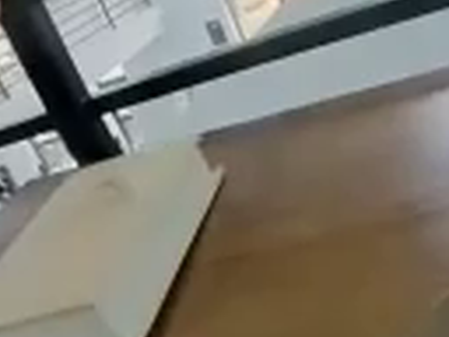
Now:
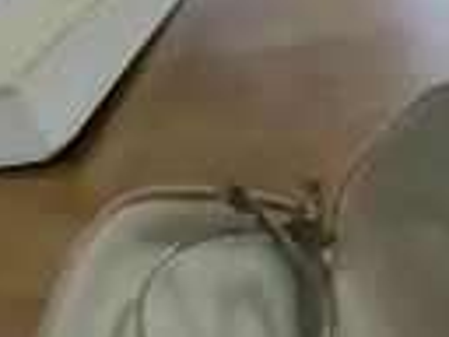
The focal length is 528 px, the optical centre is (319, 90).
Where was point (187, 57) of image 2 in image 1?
[229, 251]
